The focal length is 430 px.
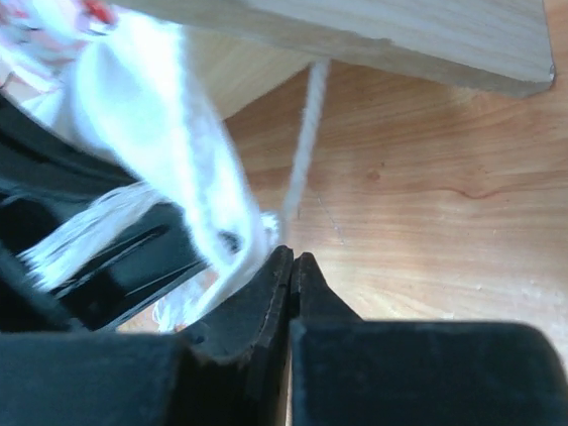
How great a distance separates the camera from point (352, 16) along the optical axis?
0.094m

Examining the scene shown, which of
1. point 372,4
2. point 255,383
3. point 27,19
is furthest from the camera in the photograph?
point 27,19

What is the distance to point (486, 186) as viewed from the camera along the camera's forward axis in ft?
0.566

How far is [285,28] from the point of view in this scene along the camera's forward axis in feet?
0.284

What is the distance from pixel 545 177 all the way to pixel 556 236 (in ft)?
0.072

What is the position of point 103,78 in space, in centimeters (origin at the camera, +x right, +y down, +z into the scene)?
(-5.7, -4.3, 14.1)

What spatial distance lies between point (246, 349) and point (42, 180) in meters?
0.123

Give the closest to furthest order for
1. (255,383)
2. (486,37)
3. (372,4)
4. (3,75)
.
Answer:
1. (255,383)
2. (372,4)
3. (486,37)
4. (3,75)

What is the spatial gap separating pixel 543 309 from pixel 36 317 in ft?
0.628

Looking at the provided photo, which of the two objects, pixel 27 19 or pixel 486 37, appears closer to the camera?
pixel 486 37

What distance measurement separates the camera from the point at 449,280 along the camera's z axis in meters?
0.190

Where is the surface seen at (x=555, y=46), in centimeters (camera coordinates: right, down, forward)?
(9.7, -6.0, 14.7)

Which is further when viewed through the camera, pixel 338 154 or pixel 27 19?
pixel 338 154

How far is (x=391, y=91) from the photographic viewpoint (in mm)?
213

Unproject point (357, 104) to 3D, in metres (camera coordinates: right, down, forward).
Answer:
(0.041, -0.059, 0.234)

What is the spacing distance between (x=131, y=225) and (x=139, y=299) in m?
0.033

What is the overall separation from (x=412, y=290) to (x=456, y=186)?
5.6 centimetres

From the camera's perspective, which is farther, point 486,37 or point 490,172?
point 490,172

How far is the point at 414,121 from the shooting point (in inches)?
7.96

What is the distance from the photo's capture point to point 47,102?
19.8 centimetres

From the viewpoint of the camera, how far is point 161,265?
7.08 inches

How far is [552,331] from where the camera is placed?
153mm

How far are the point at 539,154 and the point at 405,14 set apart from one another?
0.284 feet
